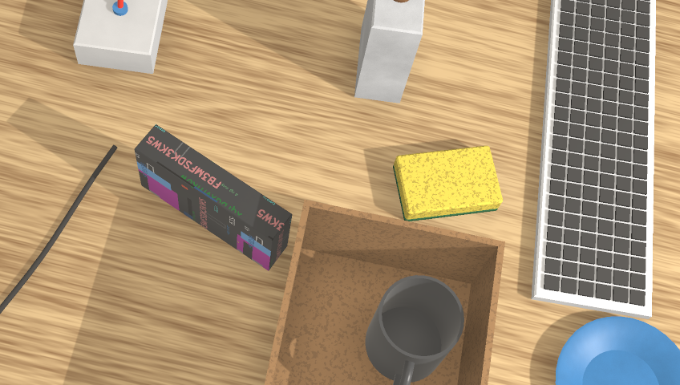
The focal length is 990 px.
Prompt: So how far is the box @ (212, 197) from the keyboard @ (597, 158) (m)? Digits only.
Response: 0.449

Prompt: what is distance of the keyboard @ (597, 158) to the camera
Report lengths in m. Digits only.
Response: 1.129

Prompt: What's the depth to the sponge @ (447, 183) (m)? Digits only.
Response: 1.087

Prompt: Find the distance between point (10, 324) and the camera. Report lengths in m. Digits only.
Response: 1.002

Prompt: how far away is point (544, 371) from the sponge @ (447, 183)
Report lengths in m. Digits only.
Response: 0.226

Prompt: Point (432, 29) and the box @ (212, 197): which one is nearer to the camera?
Response: box @ (212, 197)

Prompt: Quick one: depth of point (216, 129) (m)? Digits only.
Response: 1.113

